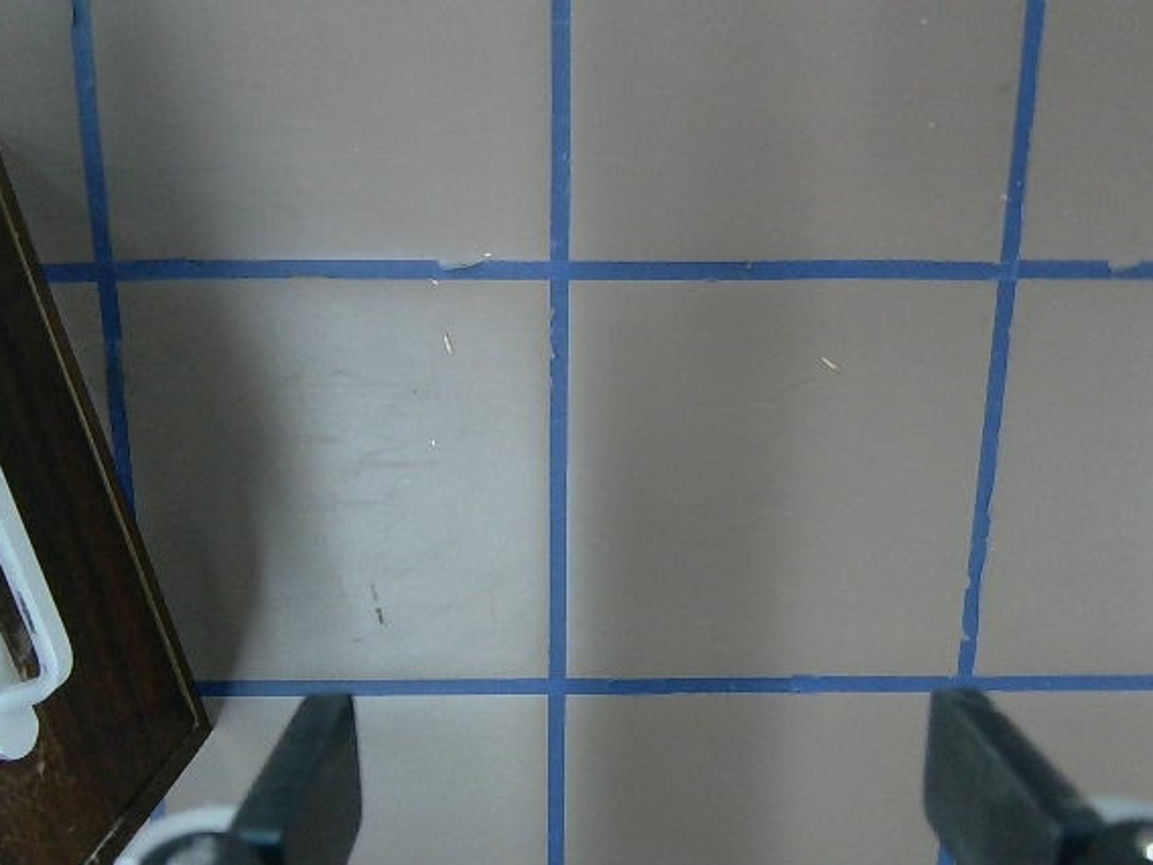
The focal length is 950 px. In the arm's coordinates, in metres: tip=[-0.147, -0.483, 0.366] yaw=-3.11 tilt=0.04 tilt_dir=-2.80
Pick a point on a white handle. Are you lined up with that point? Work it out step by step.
White handle: at (3, 699)
Where the gripper would land: (586, 425)
Error right in the image ~ -0.235 m
Error up in the image ~ -0.081 m
Image right, in the arm's axes = (cos(yaw), sin(yaw)) = (cos(-3.11), sin(-3.11)) = (-1.000, -0.032)
Image up, in the arm's axes = (-sin(yaw), cos(yaw)) = (0.032, -1.000)
Move = error right * image right + error up * image up = -0.235 * (-1.000, -0.032) + (-0.081) * (0.032, -1.000) = (0.232, 0.089) m
Target = tip + move = (-0.147, -0.483) + (0.232, 0.089) = (0.085, -0.394) m
Distance to move = sqrt(0.232**2 + 0.089**2) = 0.248 m
Lined up (within 0.02 m)? 0.248 >= 0.02, so no
